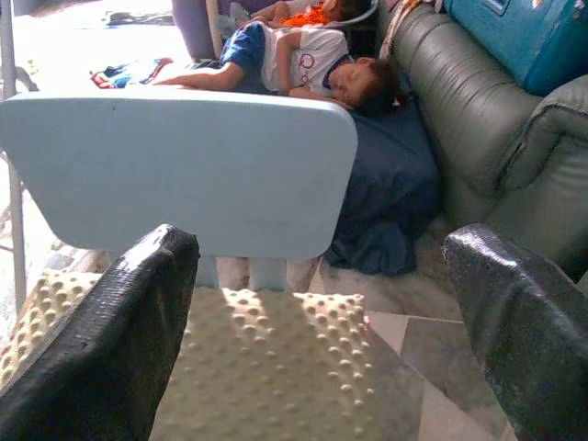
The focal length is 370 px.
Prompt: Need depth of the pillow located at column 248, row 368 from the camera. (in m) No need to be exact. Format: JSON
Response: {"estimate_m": 0.40}

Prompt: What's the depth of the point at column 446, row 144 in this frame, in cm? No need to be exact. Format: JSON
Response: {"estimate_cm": 91}

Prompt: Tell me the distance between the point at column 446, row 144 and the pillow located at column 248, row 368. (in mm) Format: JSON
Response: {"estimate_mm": 747}

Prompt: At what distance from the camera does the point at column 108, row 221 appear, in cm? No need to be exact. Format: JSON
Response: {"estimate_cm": 43}

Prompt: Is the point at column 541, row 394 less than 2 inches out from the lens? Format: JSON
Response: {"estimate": false}

